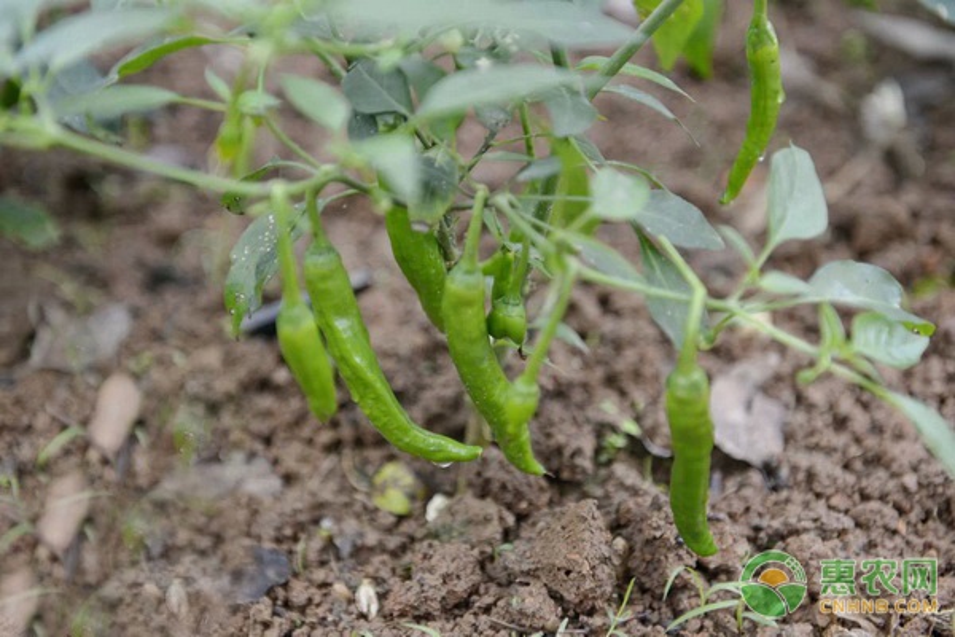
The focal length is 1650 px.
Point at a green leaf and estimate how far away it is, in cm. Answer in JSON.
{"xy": [492, 88], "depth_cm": 52.5}
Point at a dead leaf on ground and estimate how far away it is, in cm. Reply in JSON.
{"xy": [220, 480], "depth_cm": 79.0}
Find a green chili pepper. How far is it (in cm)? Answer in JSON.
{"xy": [481, 352], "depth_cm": 61.3}
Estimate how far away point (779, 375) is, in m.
0.84
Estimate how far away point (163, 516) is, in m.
0.77
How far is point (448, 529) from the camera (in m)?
0.74
